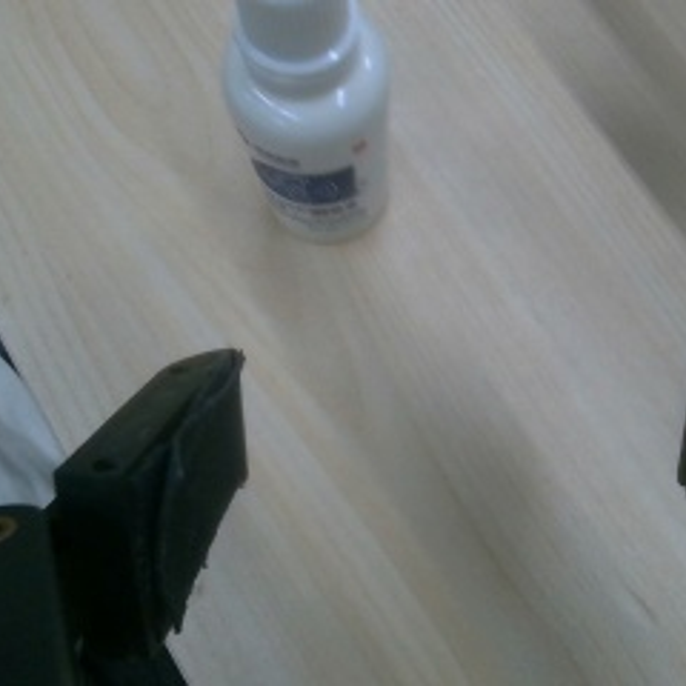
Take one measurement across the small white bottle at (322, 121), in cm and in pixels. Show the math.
Physical span ≈ 2.9 cm
Edges: (232, 121), (387, 121)
Apparent span = 387 - 232 = 155 px
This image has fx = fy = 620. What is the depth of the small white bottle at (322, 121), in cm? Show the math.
Depth = focal length · physical span / apparent span = 620 · 2.9 / 155 = 11.6 cm
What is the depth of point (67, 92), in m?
0.161
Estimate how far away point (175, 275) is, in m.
0.153
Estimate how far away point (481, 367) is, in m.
0.152
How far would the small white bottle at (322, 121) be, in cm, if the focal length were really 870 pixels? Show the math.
Depth = focal length · physical span / apparent span = 870 · 2.9 / 155 = 16.3 cm
